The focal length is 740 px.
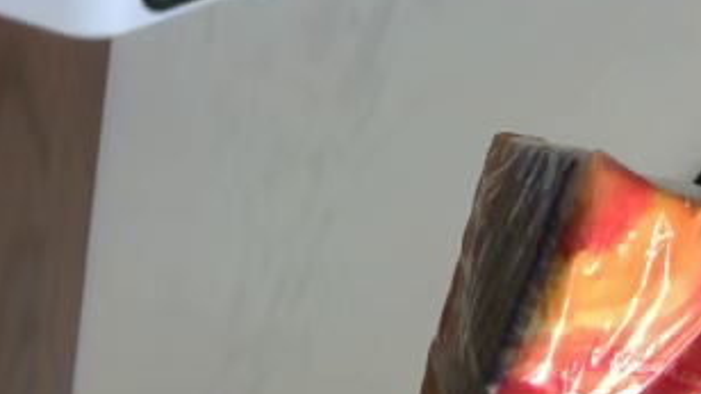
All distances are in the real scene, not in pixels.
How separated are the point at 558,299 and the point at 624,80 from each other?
14.55 inches

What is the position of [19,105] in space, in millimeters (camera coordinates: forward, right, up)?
(398, -157, 44)

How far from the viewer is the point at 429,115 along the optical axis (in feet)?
1.508

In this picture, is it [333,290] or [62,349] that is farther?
[62,349]

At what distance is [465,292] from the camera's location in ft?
0.334

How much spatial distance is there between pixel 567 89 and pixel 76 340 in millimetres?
464

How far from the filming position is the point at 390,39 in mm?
434

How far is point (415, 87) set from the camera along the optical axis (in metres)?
0.449

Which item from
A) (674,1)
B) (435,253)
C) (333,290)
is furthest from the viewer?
(333,290)

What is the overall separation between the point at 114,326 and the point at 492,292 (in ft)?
1.993

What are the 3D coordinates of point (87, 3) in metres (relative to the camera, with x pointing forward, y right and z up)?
(0.290, -0.091, 0.069)

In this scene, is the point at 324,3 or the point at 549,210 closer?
the point at 549,210

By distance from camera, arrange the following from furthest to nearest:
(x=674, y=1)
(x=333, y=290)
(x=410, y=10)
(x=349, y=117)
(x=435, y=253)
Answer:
(x=333, y=290) → (x=435, y=253) → (x=349, y=117) → (x=410, y=10) → (x=674, y=1)

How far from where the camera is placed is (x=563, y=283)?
83 mm

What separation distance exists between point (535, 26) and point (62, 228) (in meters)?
0.334

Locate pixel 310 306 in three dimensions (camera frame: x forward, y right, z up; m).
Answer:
(0.589, -0.028, -0.085)

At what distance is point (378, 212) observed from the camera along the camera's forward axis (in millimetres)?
517

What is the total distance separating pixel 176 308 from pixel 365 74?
277mm

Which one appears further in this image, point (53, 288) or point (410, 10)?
point (53, 288)

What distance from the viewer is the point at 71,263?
0.577 meters

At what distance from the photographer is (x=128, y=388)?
0.706 metres

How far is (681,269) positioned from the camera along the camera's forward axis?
8.7cm

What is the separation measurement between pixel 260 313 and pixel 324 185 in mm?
146
